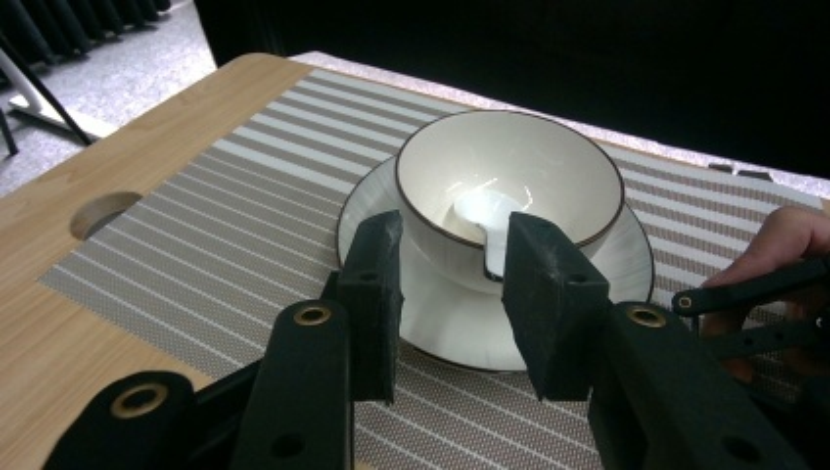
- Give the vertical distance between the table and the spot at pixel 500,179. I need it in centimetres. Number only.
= 4.2
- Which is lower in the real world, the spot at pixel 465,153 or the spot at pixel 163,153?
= spot at pixel 163,153
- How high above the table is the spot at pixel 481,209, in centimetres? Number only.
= 4.0
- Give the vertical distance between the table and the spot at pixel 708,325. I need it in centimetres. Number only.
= 5.3
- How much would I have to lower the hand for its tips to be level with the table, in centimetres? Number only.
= 12.3
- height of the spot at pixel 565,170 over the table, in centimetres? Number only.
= 5.7
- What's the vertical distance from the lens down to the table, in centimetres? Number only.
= 21.2
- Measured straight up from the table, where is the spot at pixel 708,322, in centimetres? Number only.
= 5.4
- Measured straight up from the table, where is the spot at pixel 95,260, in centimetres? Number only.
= 0.0
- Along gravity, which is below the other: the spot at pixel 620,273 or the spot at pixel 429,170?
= spot at pixel 620,273
